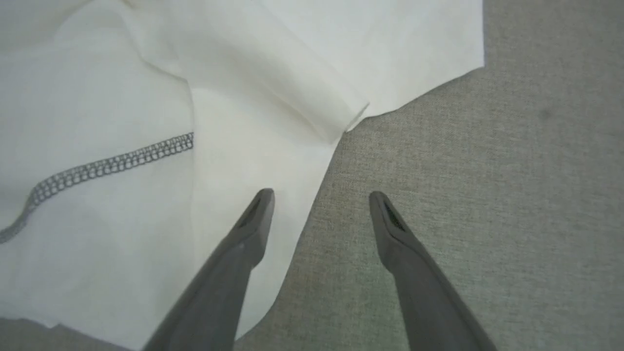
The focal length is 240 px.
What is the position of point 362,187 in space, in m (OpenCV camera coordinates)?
(0.025, 0.006, 0.118)

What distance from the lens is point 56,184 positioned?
4.43 inches

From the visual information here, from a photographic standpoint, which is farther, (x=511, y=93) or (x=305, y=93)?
(x=511, y=93)

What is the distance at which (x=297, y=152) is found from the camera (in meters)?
0.123

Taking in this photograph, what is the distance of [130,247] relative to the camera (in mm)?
115

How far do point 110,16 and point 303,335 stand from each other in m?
0.197

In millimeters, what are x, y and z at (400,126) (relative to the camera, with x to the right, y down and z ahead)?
(46, -25, 125)

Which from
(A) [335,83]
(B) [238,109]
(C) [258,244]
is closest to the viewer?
(C) [258,244]

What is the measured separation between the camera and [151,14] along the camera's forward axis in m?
0.128

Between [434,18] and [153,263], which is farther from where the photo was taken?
[434,18]

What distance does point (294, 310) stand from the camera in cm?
10.7

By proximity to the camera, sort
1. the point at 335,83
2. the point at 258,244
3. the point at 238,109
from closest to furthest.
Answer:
1. the point at 258,244
2. the point at 335,83
3. the point at 238,109

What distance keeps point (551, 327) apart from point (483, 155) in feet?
0.274

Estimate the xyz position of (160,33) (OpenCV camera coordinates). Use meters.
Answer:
(-0.082, -0.077, 0.128)

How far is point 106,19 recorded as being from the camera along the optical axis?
0.131m

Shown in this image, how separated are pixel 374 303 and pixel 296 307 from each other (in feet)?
0.114

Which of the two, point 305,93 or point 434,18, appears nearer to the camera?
point 305,93

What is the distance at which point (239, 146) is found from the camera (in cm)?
12.4

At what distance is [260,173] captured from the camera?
121 millimetres

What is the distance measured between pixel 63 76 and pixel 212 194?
0.361 ft

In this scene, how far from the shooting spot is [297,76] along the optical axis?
107 mm

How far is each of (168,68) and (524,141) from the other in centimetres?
19.3

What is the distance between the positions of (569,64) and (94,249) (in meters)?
0.280
